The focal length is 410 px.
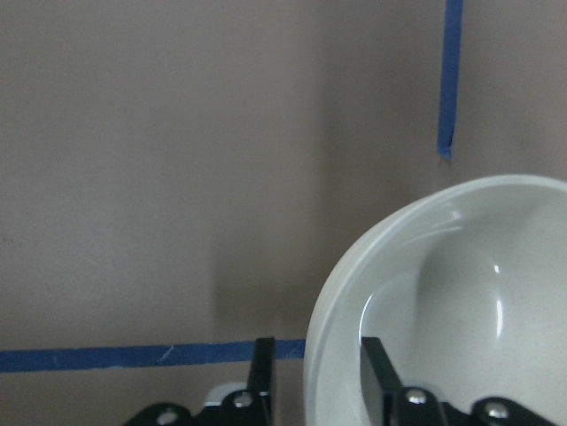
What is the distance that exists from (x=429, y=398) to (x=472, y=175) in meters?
0.14

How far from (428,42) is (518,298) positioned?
138mm

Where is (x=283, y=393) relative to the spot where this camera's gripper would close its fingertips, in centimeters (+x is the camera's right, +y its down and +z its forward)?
(-1.4, 3.2, 4.5)

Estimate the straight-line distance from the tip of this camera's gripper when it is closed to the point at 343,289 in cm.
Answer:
4.1

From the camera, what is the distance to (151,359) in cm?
19.3

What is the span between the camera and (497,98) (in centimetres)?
21.8

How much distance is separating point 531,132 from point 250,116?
15.3cm

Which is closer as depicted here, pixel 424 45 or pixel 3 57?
pixel 3 57

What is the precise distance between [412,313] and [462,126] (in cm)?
10.2

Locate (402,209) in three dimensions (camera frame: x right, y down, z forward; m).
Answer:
(0.041, -0.002, 0.143)

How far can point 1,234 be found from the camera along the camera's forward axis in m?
0.18

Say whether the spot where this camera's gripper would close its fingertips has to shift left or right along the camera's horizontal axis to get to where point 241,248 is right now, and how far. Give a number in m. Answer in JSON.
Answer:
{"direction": "left", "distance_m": 0.034}

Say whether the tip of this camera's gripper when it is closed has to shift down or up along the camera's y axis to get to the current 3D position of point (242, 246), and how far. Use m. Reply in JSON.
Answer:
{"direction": "up", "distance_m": 0.042}

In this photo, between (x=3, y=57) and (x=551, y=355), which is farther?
(x=551, y=355)

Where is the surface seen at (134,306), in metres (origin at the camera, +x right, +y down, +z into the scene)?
(-0.070, 0.043, 0.190)

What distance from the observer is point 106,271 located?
18.7 cm

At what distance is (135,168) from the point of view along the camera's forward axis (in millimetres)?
187

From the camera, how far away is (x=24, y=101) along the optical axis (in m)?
0.18

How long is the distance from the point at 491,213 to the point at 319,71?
10.4 centimetres

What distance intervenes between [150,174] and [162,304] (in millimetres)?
61

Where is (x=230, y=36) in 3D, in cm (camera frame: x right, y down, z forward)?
(-2.6, -8.3, 19.1)

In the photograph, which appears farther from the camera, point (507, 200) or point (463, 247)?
point (463, 247)

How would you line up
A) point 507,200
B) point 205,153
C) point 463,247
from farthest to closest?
1. point 463,247
2. point 205,153
3. point 507,200

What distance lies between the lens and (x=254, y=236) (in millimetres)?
199

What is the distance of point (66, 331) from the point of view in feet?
0.61

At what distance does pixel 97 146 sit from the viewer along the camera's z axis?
0.602 ft

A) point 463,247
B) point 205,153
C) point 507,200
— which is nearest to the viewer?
point 507,200
